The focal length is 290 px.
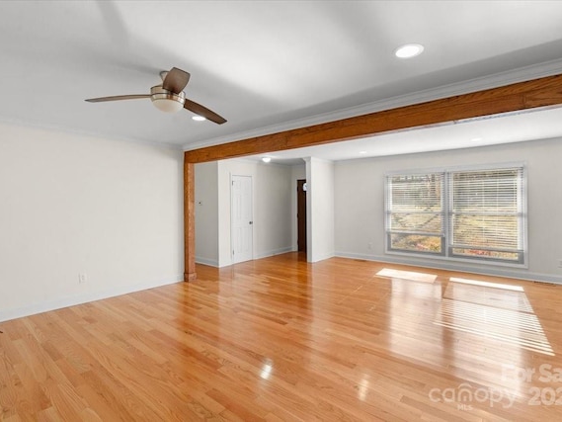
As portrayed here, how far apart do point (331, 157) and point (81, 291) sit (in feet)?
17.3

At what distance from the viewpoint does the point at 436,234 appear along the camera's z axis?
6.03 metres

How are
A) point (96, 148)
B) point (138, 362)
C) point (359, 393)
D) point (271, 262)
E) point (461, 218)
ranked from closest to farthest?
1. point (359, 393)
2. point (138, 362)
3. point (96, 148)
4. point (461, 218)
5. point (271, 262)

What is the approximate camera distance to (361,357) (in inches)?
103

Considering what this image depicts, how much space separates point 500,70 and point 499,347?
248 centimetres

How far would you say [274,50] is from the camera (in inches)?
79.8

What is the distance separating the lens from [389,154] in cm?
631

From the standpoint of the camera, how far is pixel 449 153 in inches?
228

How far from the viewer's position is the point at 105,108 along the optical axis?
10.7ft

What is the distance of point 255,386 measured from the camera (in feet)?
7.32

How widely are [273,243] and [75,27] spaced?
6.39 meters

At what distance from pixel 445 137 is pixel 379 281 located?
8.53 feet

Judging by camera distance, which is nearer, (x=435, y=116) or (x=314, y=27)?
(x=314, y=27)

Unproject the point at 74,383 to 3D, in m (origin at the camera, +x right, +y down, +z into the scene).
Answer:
(-1.60, 1.34, 2.33)

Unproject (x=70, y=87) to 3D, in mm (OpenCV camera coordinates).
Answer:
(-1878, -1105, 2677)

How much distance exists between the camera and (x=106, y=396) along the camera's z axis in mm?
2159

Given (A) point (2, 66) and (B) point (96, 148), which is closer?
(A) point (2, 66)

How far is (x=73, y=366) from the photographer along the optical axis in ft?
8.45

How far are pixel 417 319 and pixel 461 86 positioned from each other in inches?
99.8

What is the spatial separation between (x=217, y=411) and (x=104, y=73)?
2662 millimetres

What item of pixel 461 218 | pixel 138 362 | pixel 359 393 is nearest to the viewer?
pixel 359 393

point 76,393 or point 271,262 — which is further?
point 271,262

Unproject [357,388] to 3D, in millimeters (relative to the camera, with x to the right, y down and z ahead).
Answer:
(570, 1325, 2183)
